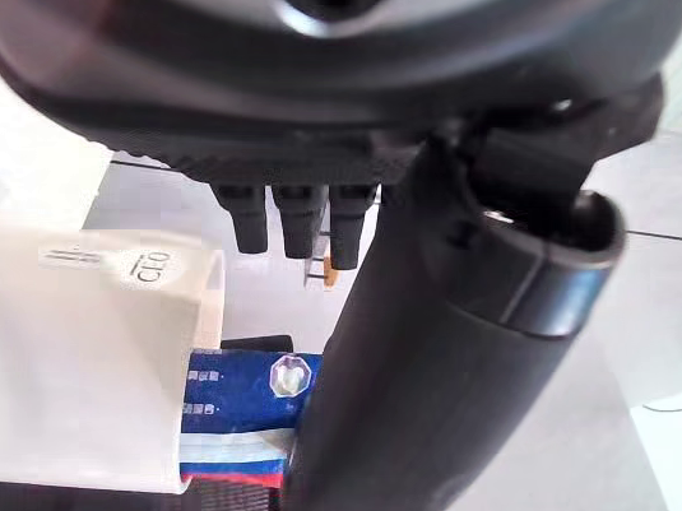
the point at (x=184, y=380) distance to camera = 0.10 m
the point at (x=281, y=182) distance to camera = 0.08 m
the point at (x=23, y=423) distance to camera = 0.09 m
